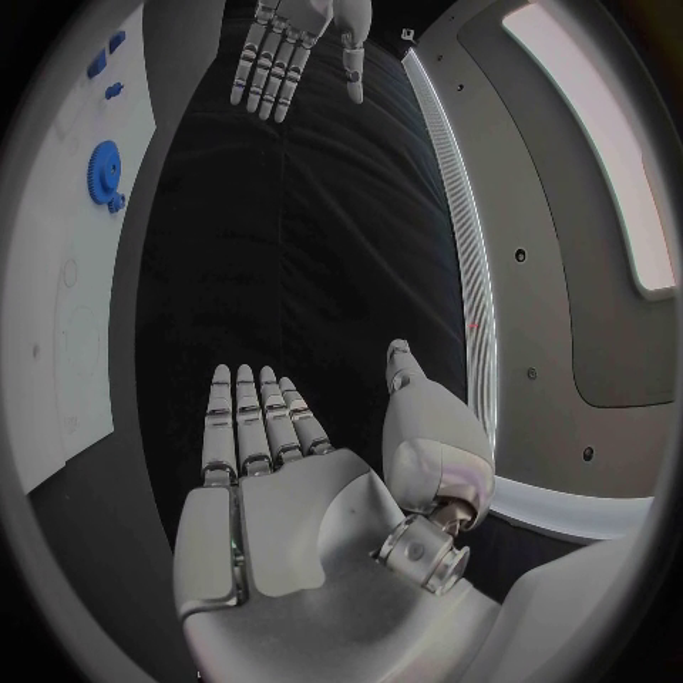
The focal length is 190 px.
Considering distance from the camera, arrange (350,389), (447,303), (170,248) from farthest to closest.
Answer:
(447,303) > (350,389) > (170,248)

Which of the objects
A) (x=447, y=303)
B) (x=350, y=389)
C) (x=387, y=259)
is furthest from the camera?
(x=447, y=303)

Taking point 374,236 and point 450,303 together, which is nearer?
point 374,236

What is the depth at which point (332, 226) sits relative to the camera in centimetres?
68.9

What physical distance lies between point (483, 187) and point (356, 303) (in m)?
1.379

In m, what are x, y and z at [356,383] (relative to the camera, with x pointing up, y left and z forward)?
(-0.126, -0.076, 0.700)

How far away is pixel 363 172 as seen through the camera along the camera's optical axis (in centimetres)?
79.2

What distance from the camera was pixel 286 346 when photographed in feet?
1.933

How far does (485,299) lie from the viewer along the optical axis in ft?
3.371

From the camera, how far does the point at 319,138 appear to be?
27.00 inches

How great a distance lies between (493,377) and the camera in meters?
0.955

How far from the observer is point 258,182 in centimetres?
55.5

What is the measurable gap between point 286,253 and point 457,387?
1.136m

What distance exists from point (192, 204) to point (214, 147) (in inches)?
8.33

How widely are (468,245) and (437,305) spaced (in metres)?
0.554

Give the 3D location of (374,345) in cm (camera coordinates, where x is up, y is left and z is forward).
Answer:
(-1.4, -15.5, 75.2)

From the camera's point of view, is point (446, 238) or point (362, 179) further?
point (446, 238)

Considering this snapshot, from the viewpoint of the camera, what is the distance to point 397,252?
0.855 metres

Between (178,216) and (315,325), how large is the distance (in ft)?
1.763

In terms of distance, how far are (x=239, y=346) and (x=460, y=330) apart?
49.08 inches

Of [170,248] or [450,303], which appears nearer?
[170,248]

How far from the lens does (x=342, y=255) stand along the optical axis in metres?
0.703

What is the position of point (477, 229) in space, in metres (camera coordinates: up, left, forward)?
(0.639, -1.019, 1.076)
